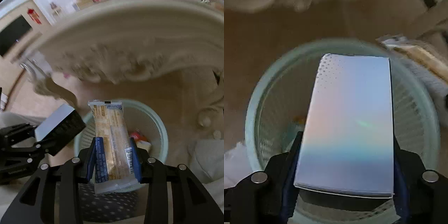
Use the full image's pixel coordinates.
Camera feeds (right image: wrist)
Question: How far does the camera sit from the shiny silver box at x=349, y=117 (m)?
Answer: 0.098 m

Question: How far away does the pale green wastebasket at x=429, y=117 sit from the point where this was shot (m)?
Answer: 0.290 m

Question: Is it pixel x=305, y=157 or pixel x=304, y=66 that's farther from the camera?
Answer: pixel x=304, y=66

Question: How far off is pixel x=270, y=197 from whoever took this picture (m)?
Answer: 0.073 m

